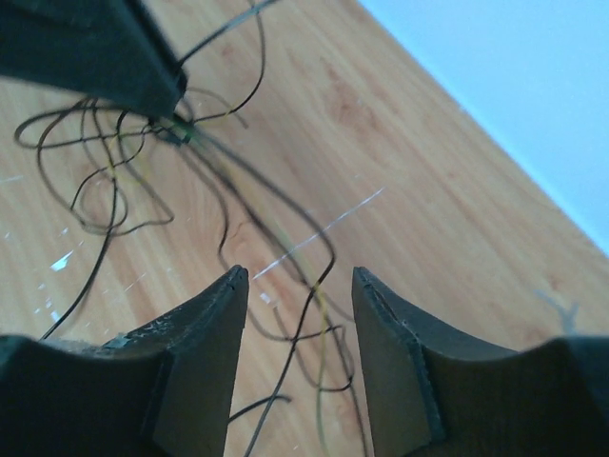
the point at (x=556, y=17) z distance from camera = 0.375 m
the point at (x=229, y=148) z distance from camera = 0.371 m
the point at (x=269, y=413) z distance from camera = 0.260 m
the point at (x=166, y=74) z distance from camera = 0.135 m
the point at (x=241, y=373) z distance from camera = 0.270 m
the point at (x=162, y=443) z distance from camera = 0.067 m
